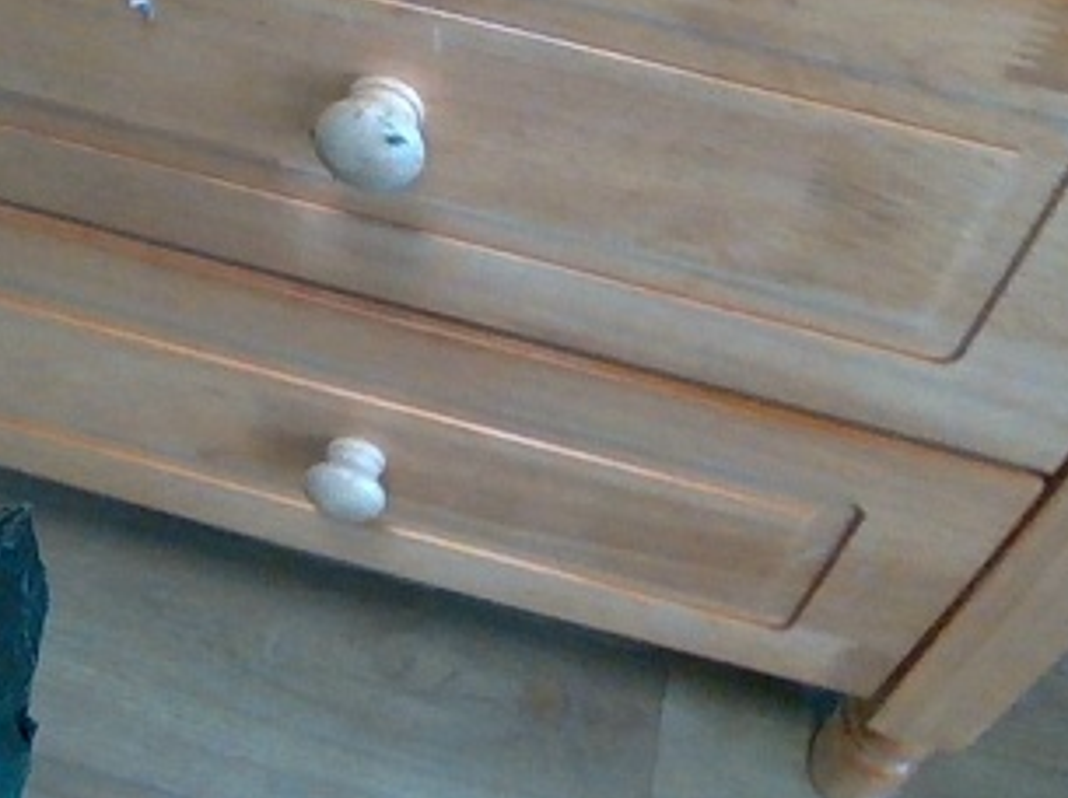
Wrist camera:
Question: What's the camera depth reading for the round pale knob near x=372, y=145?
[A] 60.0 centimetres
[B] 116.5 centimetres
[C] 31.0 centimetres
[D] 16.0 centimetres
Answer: [C]

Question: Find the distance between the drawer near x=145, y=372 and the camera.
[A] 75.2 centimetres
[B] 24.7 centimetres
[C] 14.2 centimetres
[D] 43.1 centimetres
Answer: [D]

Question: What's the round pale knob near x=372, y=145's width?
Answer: 2.5 centimetres

